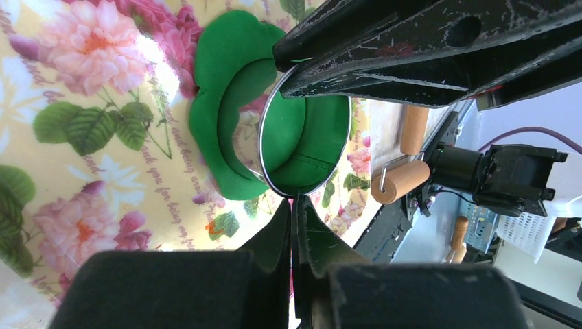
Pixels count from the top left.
Q: Where's the small wooden roller at (x=405, y=177) relative to the claw, left or right?
A: right
